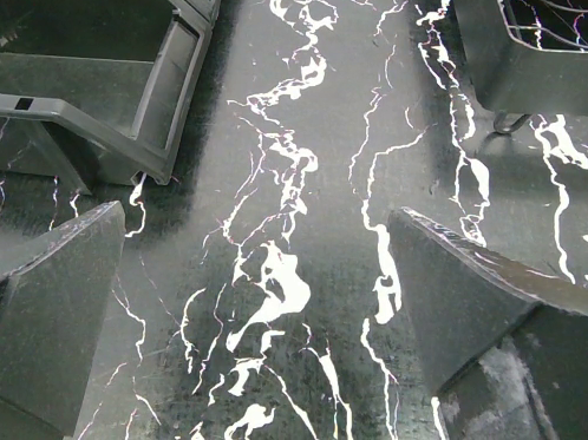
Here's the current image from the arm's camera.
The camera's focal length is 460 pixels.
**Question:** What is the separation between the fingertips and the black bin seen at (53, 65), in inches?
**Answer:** 9.8 inches away.

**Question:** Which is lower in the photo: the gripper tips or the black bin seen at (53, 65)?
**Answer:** In the photo, the gripper tips appear lower than the black bin seen at (53, 65).

